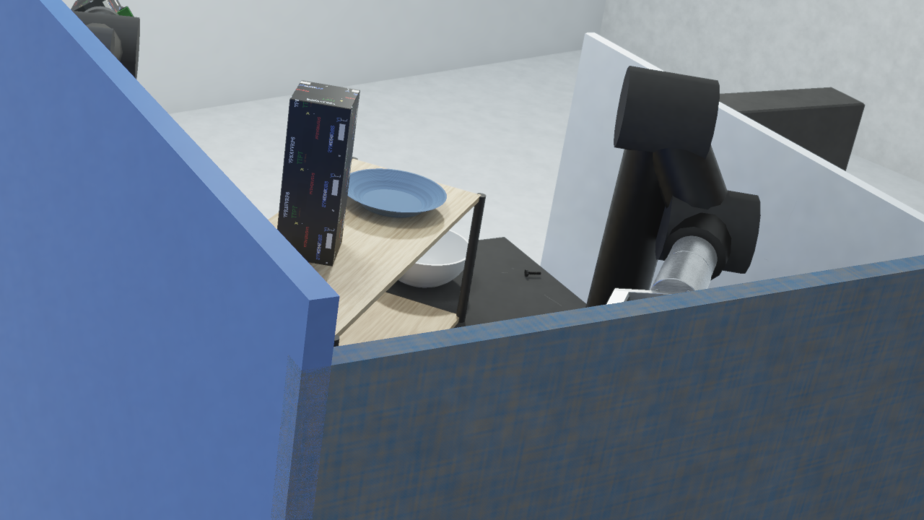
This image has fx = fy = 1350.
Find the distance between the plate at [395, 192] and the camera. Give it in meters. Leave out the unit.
1.93
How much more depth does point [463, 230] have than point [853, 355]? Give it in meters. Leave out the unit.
3.03
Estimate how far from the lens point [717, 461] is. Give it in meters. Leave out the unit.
1.08
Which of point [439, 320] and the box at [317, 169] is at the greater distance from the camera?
point [439, 320]
